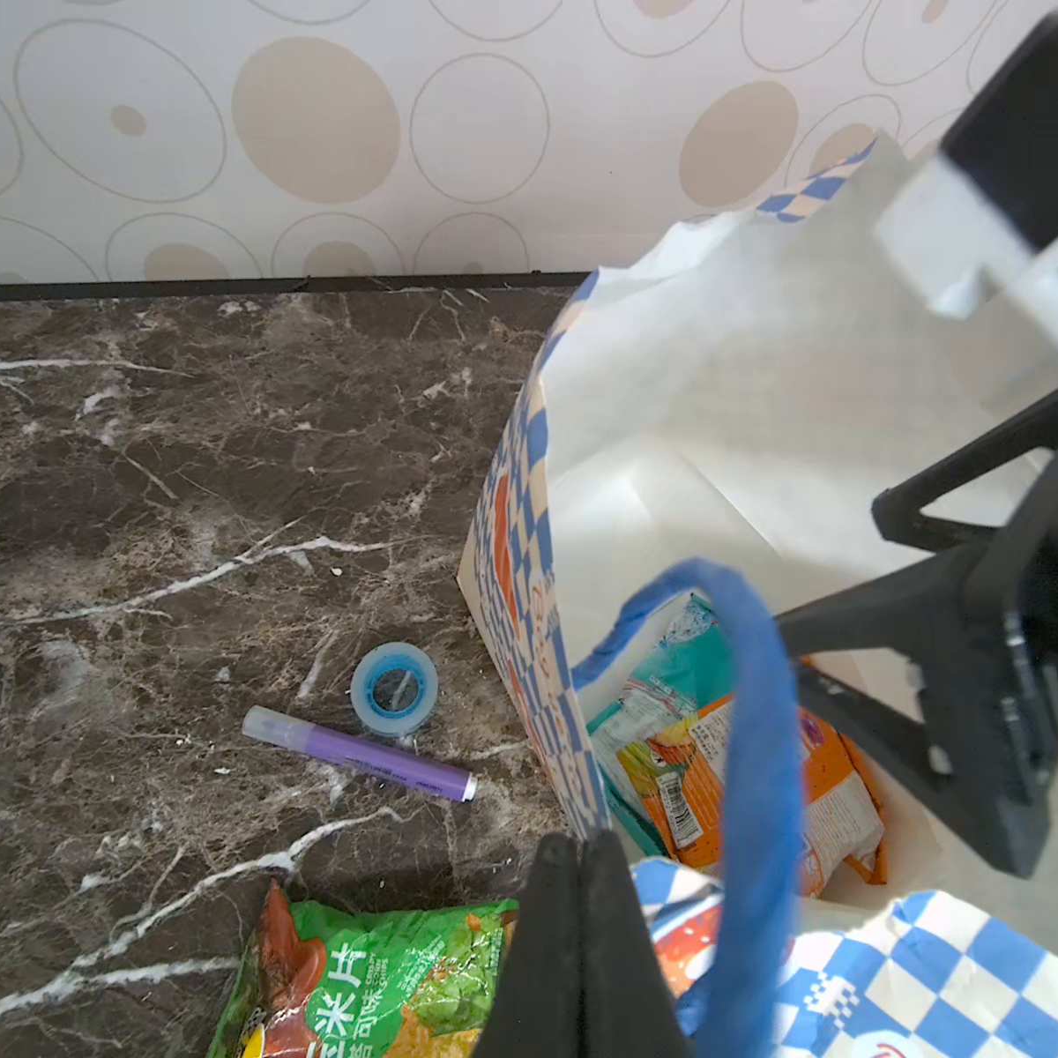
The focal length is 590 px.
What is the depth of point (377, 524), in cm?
40.0
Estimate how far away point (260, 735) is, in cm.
32.8
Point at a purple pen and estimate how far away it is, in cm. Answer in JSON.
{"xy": [333, 747], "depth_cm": 33.1}
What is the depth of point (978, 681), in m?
0.114
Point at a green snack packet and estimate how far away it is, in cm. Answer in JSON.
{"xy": [346, 986], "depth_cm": 27.4}
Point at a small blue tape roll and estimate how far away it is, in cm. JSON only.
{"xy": [404, 659], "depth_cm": 35.4}
